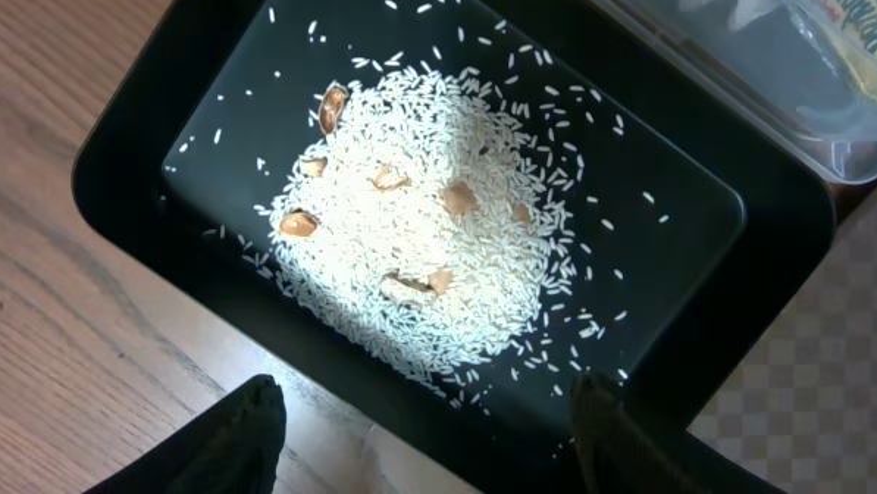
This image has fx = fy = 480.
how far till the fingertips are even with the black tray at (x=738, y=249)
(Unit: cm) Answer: 13.2 centimetres
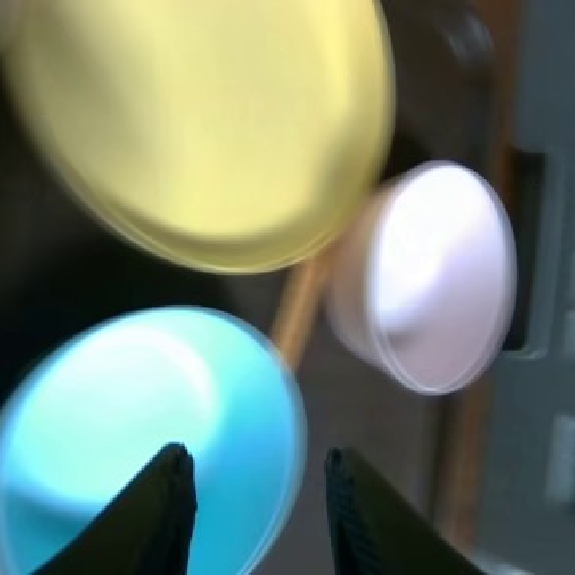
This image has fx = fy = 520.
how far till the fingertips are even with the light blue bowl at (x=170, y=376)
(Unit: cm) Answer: 12.0 centimetres
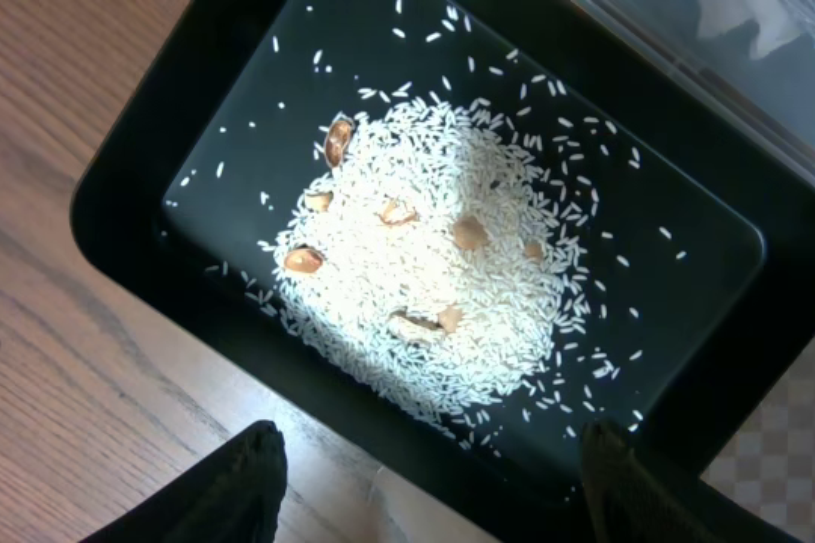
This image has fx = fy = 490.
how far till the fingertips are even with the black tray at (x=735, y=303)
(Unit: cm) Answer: 13.0 centimetres
